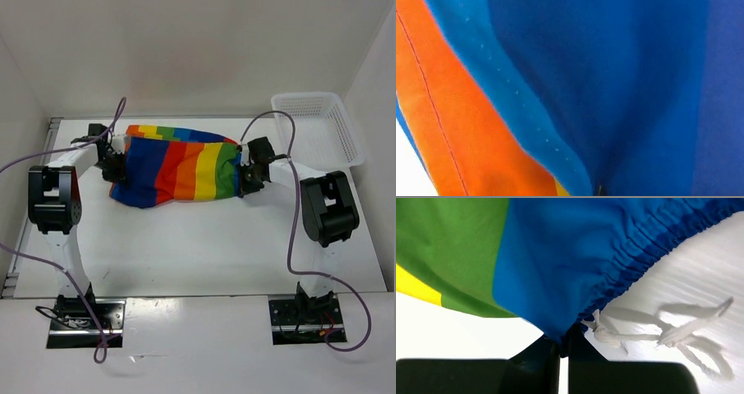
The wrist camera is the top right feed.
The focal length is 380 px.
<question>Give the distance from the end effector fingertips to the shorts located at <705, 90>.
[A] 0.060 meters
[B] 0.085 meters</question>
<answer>A</answer>
